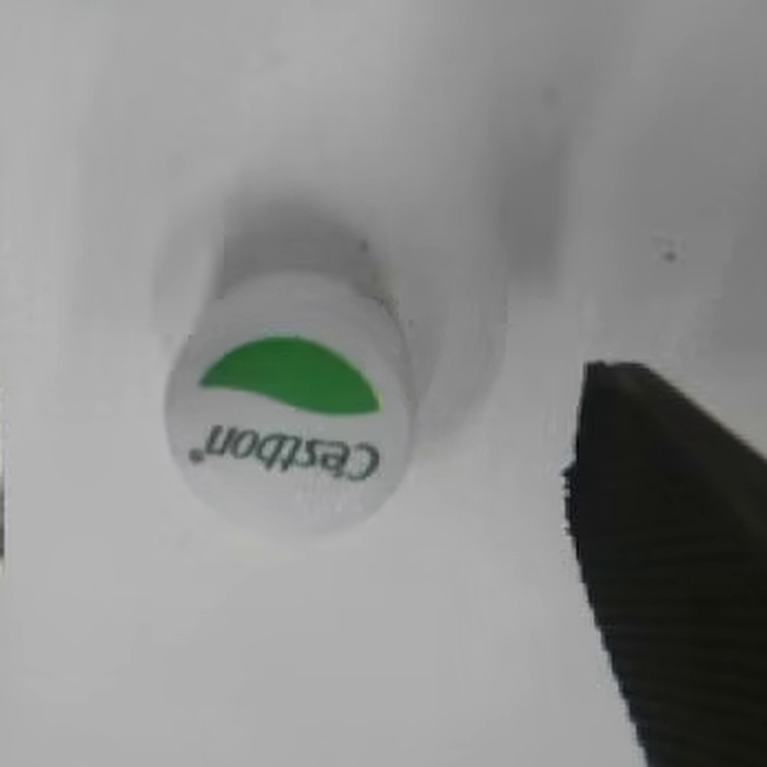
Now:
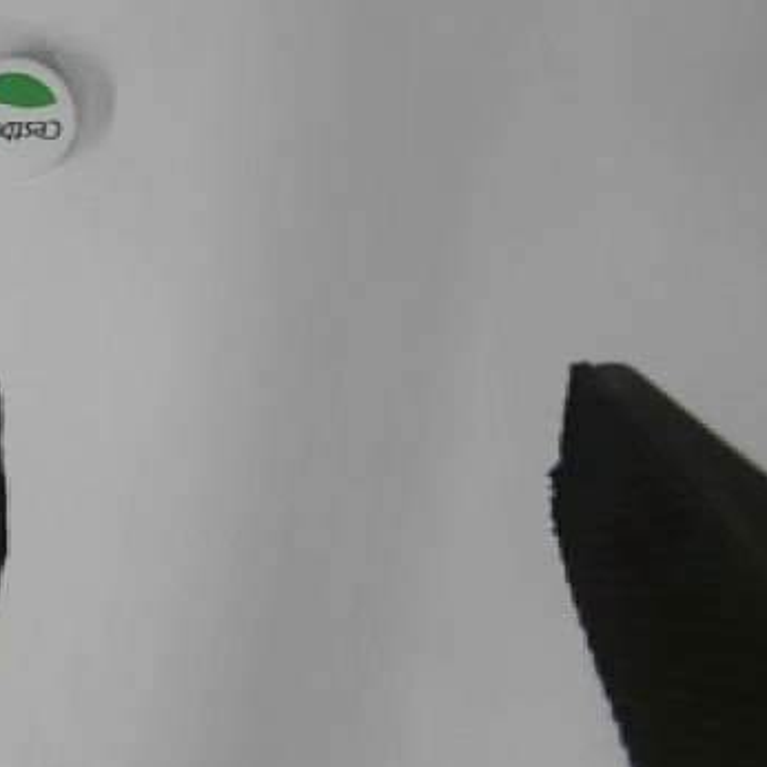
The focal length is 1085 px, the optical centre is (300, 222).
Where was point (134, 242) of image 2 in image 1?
[485, 660]
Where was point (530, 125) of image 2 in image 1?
out of view
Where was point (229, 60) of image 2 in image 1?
out of view
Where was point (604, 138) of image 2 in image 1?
out of view
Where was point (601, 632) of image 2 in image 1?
on the gripper
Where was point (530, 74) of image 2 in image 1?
out of view
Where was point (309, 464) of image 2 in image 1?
out of view
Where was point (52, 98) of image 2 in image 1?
[371, 399]
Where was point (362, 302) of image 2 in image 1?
out of view
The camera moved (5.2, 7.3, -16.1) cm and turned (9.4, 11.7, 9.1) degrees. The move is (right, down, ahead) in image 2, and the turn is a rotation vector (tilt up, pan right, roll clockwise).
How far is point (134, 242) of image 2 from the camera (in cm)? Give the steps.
In image 1: (485, 660)
Lens distortion: small
With the camera's turn undone = (485, 660) rotated by (-9.4, -11.7, -9.1) degrees = (354, 851)
Disparity in y = 851 - 242 = 609 px
Pixels from centre = 851 - 222 = 629 px
Depth = (focal length × move down - pixels from centre × move ahead) / disparity = (1085 × 7.3 - 629 × (-16.1)) / 609 = (7920.5 - (-10126.9)) / 609 = 18047.4 / 609 = 29.6 cm
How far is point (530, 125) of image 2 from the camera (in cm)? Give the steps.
In image 1: out of view, so can't triangulate
Depth ≈ 30.6 cm
